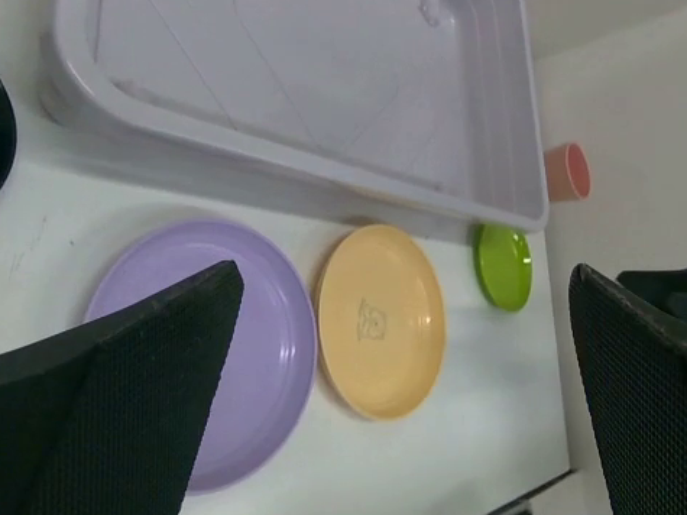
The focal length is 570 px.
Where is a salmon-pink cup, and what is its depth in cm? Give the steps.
Position in the image: (566, 164)
Edge pixels: (564, 143), (571, 200)
Apparent size = √((571 − 564)² + (200 − 143)²) = 57 px
Physical size ≈ 8.1 cm
Depth = focal length × physical size / apparent size = 570 × 8.1 / 57 = 81.0 cm
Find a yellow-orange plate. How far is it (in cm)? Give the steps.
Position in the image: (381, 301)
Edge pixels: (374, 225), (390, 419)
Apparent size = √((390 − 374)² + (419 − 225)²) = 195 px
Physical size ≈ 19.8 cm
Depth = focal length × physical size / apparent size = 570 × 19.8 / 195 = 57.9 cm
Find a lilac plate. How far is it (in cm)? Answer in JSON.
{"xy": [268, 375], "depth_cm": 47.6}
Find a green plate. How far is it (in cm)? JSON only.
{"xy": [502, 248], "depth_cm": 85.2}
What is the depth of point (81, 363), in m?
0.08
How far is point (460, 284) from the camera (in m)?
0.75
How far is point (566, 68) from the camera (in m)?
1.05
